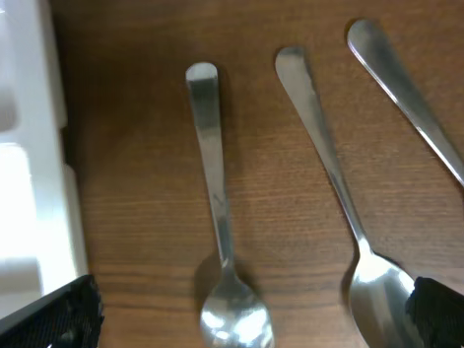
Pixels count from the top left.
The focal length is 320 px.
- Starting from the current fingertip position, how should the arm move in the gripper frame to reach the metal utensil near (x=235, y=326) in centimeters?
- 1.1 cm to the left, then 8.6 cm down, then 6.1 cm forward.
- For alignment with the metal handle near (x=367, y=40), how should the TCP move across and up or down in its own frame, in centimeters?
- 6.4 cm to the right, then 6.6 cm up.
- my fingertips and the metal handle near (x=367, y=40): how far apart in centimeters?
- 15.7 cm.
